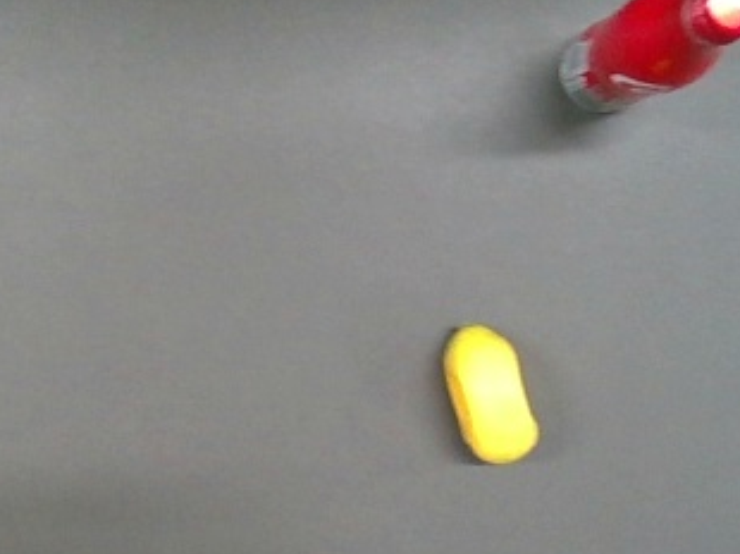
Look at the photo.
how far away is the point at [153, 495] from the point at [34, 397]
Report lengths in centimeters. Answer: 10.0cm or so.
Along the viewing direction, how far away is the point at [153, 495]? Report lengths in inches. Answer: I'd estimate 22.8in.
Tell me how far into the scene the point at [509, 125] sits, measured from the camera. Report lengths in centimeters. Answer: The camera is 58.6cm from the point at [509, 125].
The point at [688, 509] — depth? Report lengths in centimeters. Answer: Roughly 60.9cm.
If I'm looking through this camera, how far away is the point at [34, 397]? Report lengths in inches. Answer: Its depth is about 22.4in.
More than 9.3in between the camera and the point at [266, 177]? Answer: yes
